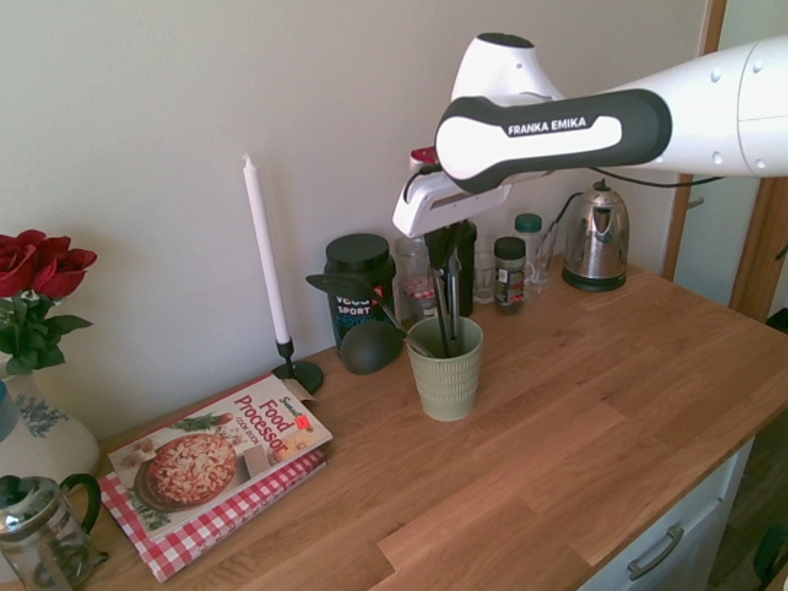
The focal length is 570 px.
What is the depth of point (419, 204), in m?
0.73
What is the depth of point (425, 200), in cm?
72.8
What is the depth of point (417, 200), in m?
0.72
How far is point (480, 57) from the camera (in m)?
0.65
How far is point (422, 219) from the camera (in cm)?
75.1
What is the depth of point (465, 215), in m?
0.82
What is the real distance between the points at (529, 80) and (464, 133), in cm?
12.4
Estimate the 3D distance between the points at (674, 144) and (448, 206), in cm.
35.4
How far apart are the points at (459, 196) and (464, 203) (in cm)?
1.8
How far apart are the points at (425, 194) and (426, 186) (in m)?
0.01
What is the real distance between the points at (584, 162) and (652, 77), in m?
0.09
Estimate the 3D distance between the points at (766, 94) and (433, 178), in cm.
40.7
